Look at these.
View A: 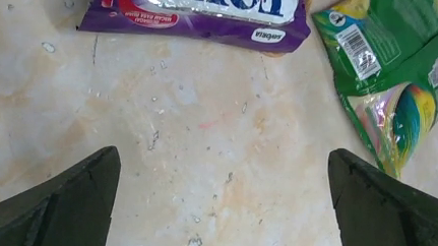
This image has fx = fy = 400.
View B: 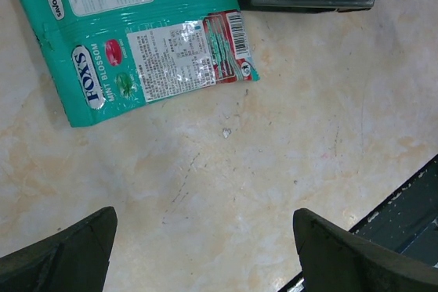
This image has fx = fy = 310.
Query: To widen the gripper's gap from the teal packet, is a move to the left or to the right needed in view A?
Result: left
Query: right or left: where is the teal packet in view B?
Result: left
